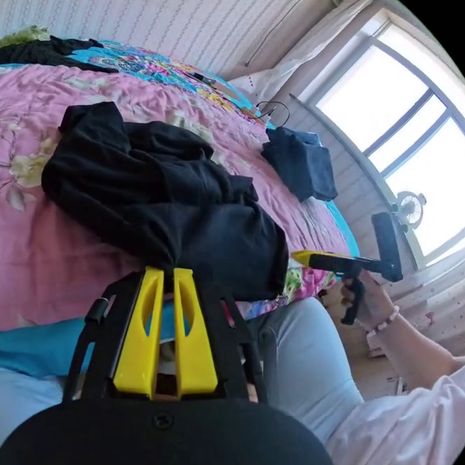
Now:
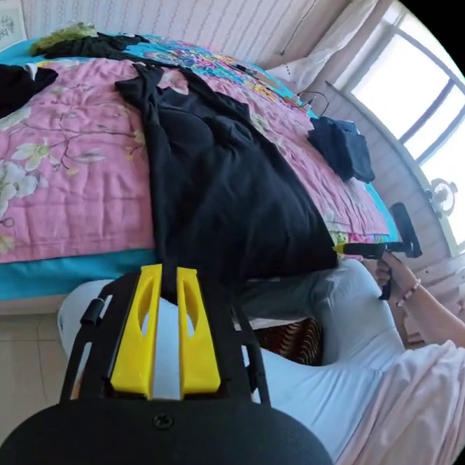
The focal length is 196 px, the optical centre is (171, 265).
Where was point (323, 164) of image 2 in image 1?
[277, 183]
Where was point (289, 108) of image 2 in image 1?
[245, 120]
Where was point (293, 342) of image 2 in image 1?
hidden
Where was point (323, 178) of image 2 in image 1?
[274, 200]
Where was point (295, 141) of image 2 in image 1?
[244, 156]
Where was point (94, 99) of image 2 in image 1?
out of view
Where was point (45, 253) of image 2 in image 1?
out of view
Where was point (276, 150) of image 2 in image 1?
[212, 169]
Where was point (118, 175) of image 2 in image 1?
out of view
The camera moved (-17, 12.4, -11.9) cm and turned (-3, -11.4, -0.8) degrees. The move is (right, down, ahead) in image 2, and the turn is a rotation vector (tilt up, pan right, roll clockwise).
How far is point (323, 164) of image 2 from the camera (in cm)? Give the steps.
Match in image 1: (277, 183)
Lens distortion: too large to triangulate
Depth by eye ≈ 77.2 cm
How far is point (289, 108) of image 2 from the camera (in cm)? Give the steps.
Match in image 1: (245, 120)
Lens distortion: too large to triangulate
Depth by eye ≈ 111.5 cm
